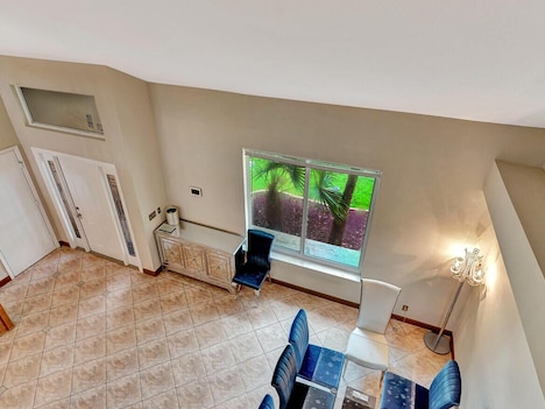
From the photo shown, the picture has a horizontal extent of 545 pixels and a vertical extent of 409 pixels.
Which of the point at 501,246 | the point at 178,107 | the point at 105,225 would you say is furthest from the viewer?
the point at 105,225

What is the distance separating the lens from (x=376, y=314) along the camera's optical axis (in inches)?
139

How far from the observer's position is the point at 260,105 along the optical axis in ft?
11.5

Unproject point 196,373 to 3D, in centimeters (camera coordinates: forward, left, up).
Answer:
(358, 88, -195)

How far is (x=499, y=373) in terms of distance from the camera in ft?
7.47

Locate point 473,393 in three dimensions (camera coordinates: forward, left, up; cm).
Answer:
(280, -182, -170)

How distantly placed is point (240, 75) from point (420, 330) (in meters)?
3.92

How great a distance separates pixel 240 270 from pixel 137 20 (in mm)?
3443

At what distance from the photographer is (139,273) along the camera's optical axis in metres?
4.92

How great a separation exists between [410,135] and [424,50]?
1.96 meters

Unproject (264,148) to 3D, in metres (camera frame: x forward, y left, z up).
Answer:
(3.76, 0.10, 0.71)

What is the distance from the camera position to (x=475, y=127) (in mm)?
2827

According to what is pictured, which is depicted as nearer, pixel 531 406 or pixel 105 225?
pixel 531 406

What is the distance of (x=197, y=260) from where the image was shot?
14.9 feet

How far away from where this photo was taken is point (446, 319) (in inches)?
146

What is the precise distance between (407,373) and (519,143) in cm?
277

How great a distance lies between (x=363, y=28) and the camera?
3.90ft

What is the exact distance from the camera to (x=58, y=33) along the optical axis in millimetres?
2147

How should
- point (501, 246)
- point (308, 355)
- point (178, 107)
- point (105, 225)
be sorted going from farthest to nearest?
point (105, 225) > point (178, 107) > point (308, 355) > point (501, 246)

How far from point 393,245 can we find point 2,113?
5552 mm

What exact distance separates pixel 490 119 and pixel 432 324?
111 inches

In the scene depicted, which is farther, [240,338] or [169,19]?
[240,338]
